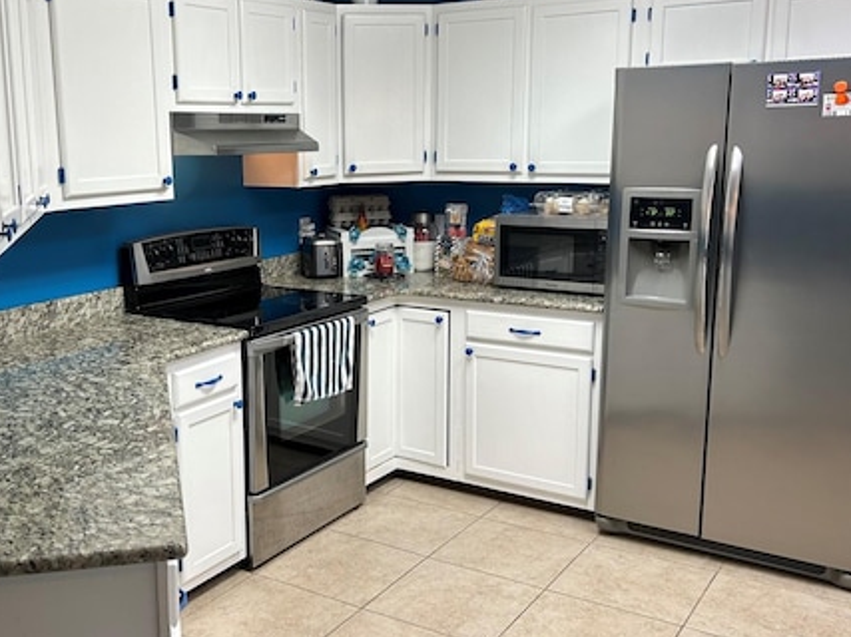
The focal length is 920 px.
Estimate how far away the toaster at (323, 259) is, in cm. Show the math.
Opposite edges: (320, 234), (320, 279)
True size: about 21.0 cm
Size in pixels = 279 - 234 = 45 px
Depth = focal length * true size / size in pixels = 920 * 21.0 / 45 = 429.3 cm
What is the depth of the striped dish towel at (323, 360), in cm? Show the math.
Opposite edges: (324, 321), (324, 400)
True size: about 30.5 cm
Size in pixels = 400 - 321 = 79 px
Depth = focal length * true size / size in pixels = 920 * 30.5 / 79 = 355.2 cm
